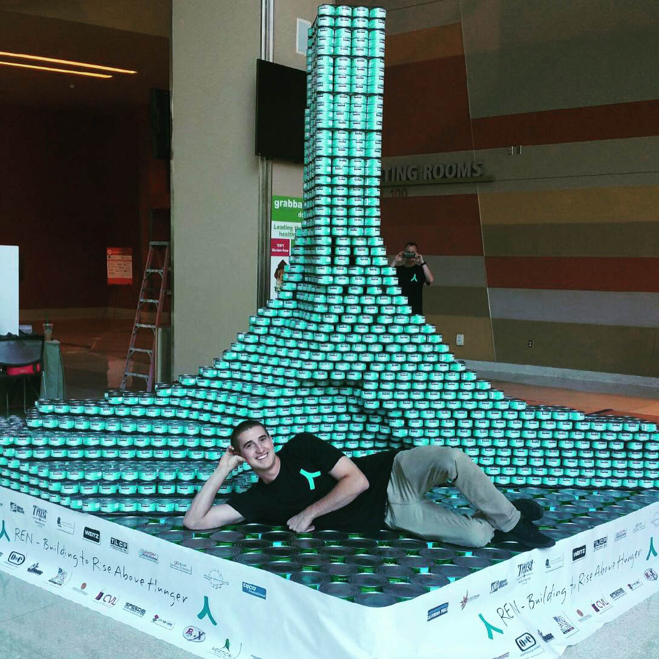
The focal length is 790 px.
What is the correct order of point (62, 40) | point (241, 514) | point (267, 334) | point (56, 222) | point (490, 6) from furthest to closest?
point (56, 222) > point (62, 40) > point (490, 6) > point (267, 334) > point (241, 514)

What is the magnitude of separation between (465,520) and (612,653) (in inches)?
32.7

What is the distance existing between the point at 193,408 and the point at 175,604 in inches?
70.5

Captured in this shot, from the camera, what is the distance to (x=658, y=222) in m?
10.2

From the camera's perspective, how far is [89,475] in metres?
4.27

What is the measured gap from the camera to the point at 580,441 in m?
5.07

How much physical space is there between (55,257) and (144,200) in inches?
117

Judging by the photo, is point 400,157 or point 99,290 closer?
point 400,157

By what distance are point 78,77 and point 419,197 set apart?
8.74 m

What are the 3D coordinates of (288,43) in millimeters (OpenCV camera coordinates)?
(-456, -3222, 8844)

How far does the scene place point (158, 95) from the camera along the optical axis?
32.9ft

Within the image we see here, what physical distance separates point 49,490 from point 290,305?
2124mm

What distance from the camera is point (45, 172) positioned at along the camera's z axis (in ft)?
68.7

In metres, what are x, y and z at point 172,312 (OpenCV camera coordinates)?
(-1.83, -0.20, 9.15)

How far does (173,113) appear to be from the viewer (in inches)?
357

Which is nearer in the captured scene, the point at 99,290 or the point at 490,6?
the point at 490,6

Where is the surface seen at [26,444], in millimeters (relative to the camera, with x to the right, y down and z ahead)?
(-1813, 688, 4699)

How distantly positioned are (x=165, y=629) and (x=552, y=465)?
8.71 ft

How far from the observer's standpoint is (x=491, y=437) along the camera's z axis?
199 inches

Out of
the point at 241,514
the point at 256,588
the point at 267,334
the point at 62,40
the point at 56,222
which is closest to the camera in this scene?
the point at 256,588

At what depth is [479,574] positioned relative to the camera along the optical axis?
10.9 ft

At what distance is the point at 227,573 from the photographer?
3.37 meters
